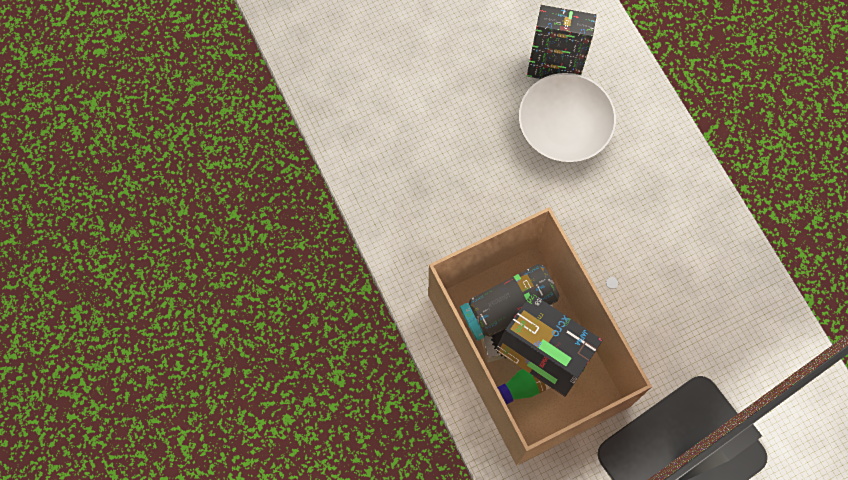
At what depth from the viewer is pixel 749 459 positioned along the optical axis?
1664 mm

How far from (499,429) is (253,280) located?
121.9 cm

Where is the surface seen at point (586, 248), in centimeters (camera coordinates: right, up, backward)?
(26.4, -1.4, -177.9)

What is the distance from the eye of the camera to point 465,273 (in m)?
1.720

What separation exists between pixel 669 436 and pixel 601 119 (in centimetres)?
53.0

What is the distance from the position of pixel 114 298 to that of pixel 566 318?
152.3cm

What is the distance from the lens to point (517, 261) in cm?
176.9

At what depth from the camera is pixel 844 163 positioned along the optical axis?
2.847 m

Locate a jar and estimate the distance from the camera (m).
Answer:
[507,301], 1.616 m

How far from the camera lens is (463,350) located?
5.420 feet

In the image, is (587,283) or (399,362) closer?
(587,283)

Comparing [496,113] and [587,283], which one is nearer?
[587,283]

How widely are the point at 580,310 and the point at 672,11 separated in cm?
154.0

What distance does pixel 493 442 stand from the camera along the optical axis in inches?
66.17

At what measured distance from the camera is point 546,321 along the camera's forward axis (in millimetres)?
1547

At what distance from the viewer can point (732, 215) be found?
179.8 cm

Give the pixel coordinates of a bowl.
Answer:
(567, 117)

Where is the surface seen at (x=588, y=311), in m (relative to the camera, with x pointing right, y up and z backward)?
(0.249, -0.108, -1.660)

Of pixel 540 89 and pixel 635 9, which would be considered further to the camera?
pixel 635 9
